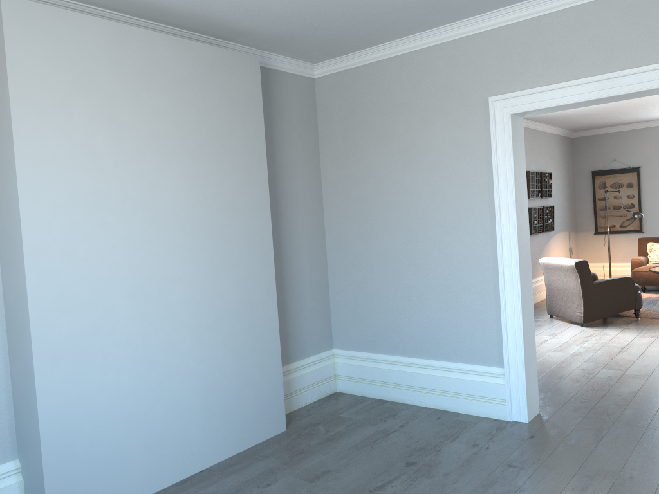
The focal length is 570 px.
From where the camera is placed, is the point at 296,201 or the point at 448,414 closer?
the point at 448,414

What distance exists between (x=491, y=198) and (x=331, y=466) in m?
2.03

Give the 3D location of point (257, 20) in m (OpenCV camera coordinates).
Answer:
(-0.45, -1.40, 3.59)

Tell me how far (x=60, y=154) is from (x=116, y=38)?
29.2 inches

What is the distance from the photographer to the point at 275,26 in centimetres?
372

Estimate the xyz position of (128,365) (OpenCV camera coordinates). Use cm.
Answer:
(-109, 66, 308)

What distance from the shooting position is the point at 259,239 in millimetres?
3867

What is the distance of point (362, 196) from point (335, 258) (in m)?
0.59

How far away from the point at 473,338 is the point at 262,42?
2573 mm

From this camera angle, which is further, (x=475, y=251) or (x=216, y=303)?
(x=475, y=251)

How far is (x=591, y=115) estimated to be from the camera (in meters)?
8.45

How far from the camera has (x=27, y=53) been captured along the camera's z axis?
272cm

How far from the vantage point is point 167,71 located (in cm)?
333

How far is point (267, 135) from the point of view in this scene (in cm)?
435

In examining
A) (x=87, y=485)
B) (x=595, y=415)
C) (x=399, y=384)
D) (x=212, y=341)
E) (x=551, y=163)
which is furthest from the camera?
(x=551, y=163)

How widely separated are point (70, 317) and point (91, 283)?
0.65 ft

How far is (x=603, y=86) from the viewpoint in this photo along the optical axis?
3.39 metres

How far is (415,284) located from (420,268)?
13 cm

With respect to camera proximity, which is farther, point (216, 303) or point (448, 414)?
point (448, 414)

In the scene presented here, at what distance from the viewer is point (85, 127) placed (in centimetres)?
294

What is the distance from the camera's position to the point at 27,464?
283cm

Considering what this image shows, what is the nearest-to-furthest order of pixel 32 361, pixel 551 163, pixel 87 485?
pixel 32 361 → pixel 87 485 → pixel 551 163

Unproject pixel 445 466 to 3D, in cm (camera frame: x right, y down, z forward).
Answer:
(66, 128, 326)
